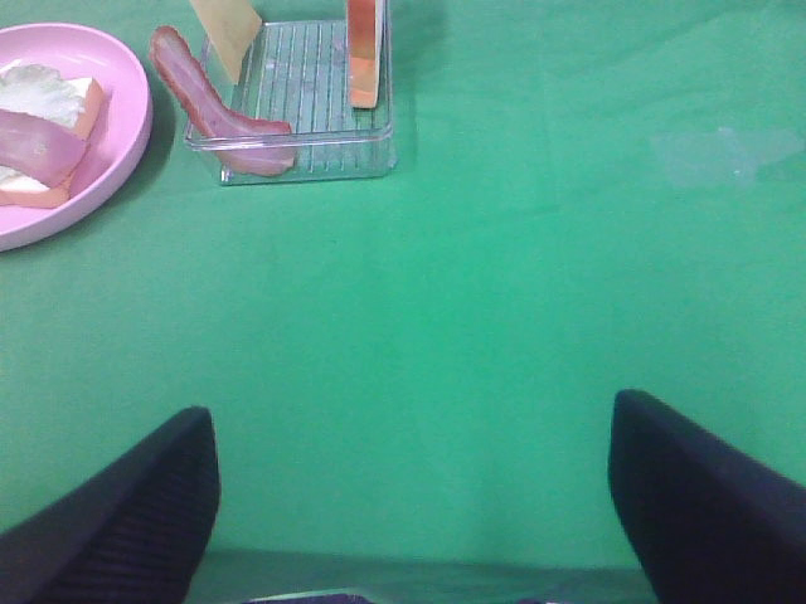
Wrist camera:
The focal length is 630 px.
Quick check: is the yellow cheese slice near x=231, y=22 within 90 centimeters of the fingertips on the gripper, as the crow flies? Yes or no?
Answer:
yes
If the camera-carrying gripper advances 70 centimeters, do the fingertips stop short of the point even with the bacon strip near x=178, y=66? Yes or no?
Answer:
no
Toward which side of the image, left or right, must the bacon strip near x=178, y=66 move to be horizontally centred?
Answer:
right
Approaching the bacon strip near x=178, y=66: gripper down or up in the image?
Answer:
up
